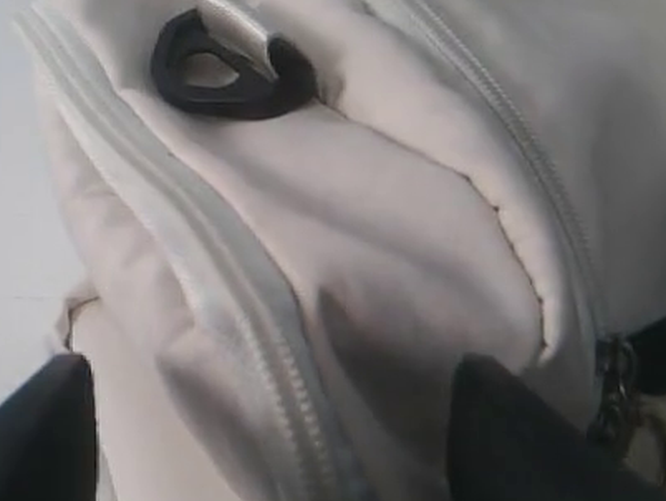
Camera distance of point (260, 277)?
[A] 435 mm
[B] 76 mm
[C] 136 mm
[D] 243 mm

C

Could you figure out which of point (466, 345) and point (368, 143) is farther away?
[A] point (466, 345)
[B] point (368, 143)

B

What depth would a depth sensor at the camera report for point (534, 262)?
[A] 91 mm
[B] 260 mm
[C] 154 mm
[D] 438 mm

C

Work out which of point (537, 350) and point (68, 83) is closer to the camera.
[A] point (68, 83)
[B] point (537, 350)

B

